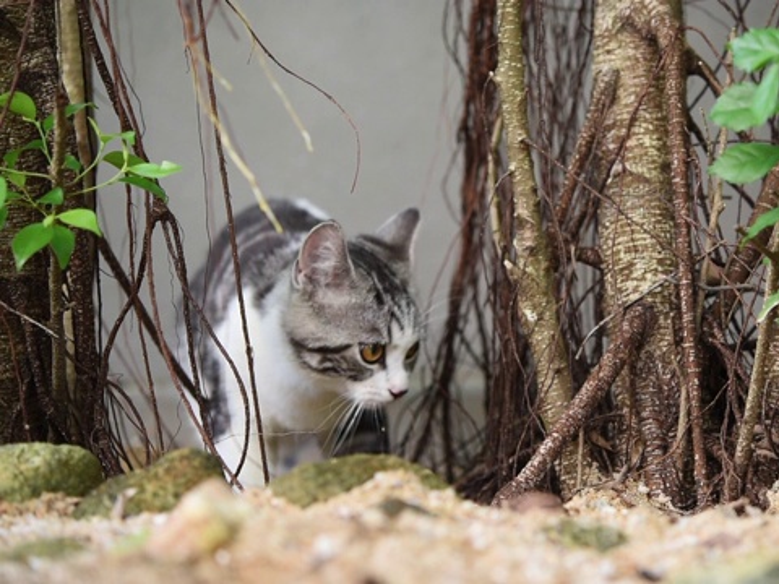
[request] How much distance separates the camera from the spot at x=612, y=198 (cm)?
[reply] 114.4 cm
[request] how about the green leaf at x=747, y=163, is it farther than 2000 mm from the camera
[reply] no
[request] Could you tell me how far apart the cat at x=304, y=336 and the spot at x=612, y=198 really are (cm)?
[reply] 28.9 cm
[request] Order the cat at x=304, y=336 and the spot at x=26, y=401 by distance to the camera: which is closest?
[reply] the spot at x=26, y=401
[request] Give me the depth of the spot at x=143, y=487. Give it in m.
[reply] 0.872 m
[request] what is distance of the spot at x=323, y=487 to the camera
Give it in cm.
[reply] 86.4 cm
